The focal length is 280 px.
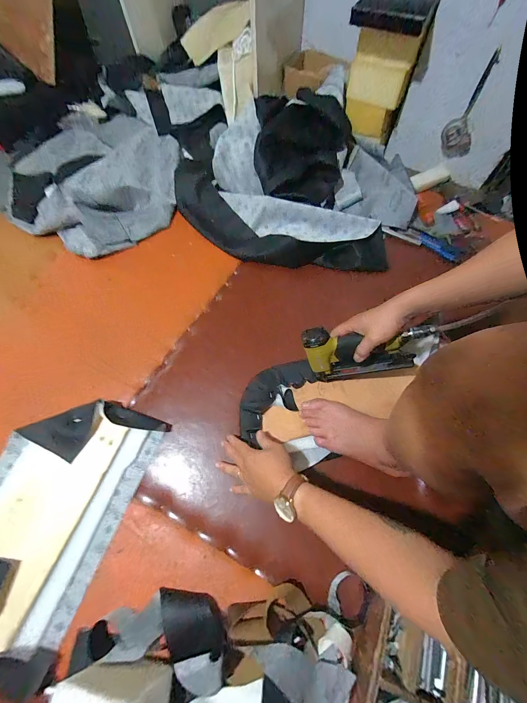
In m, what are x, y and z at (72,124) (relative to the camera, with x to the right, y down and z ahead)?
(-0.747, -0.889, 1.085)

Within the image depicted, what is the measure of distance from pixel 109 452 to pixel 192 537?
0.760 ft

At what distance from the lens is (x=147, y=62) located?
1.048 m

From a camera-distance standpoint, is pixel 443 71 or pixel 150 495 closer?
pixel 150 495

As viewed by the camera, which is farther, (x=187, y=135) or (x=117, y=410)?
(x=187, y=135)

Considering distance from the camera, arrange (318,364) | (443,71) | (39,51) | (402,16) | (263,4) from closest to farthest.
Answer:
1. (318,364)
2. (402,16)
3. (443,71)
4. (263,4)
5. (39,51)

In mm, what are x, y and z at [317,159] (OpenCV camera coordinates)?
(165, -587, 849)

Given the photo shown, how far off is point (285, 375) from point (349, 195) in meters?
0.592

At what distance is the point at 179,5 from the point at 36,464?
67.26 inches

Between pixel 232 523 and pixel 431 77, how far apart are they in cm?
124.7

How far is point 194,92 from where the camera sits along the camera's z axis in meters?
0.943

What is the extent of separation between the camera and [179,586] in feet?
1.619

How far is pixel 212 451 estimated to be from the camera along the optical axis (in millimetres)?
587

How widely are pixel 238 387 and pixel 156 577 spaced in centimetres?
37.6

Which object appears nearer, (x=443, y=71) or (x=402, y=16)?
(x=402, y=16)

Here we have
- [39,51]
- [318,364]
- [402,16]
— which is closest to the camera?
[318,364]

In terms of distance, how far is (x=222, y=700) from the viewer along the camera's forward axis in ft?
1.343

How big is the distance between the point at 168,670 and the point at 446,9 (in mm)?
1449

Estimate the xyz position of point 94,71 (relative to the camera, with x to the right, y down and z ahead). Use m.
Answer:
(-0.714, -1.183, 1.167)

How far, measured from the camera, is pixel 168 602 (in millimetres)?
481

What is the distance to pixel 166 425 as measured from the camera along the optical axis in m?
0.579

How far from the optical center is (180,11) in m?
1.120

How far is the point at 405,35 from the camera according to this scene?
2.336ft
